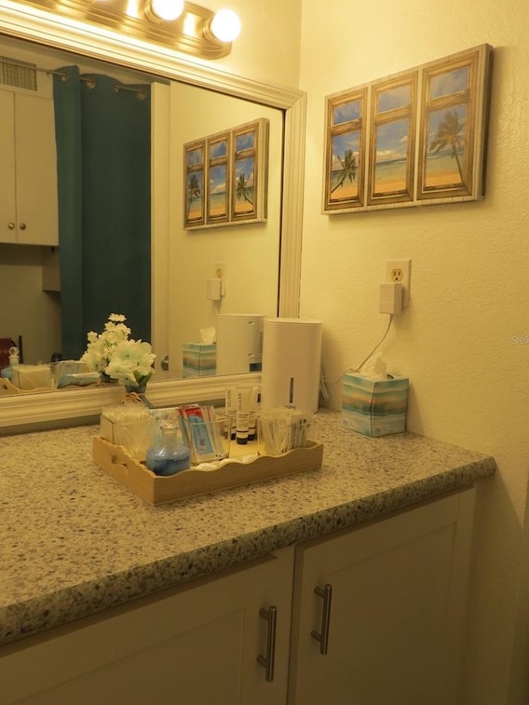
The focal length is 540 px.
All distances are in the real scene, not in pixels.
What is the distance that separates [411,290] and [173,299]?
0.57 meters

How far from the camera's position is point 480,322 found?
43.3 inches

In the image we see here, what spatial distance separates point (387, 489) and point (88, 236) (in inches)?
32.6

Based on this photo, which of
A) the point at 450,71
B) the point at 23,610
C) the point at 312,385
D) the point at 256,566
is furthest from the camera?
the point at 312,385

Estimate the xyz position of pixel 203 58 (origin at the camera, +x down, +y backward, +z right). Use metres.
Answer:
(-0.71, -1.29, -0.15)

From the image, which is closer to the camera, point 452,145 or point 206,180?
point 452,145

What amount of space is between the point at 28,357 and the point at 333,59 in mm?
1048

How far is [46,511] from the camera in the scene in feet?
2.63

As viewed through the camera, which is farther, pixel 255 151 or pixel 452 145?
pixel 255 151

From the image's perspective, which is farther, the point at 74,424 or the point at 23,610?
the point at 74,424

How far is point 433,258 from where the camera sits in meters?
1.18

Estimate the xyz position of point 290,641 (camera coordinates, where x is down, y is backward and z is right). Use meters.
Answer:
(0.45, -0.86, 0.04)

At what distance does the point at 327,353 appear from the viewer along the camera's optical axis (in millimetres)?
1455

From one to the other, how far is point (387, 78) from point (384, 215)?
0.30m

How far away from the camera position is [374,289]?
4.30 feet

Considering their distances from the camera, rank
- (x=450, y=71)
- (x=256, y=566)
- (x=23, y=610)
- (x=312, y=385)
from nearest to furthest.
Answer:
(x=23, y=610) < (x=256, y=566) < (x=450, y=71) < (x=312, y=385)

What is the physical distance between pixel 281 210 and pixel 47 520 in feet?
3.40

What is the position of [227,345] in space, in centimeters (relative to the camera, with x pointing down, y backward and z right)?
(-2, -145, -10)

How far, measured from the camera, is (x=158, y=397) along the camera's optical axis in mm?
1315

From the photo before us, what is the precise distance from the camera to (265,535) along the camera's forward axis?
778 millimetres

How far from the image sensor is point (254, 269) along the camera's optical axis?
1.50 metres

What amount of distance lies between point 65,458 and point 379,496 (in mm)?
576

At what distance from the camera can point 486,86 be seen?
1.05 m
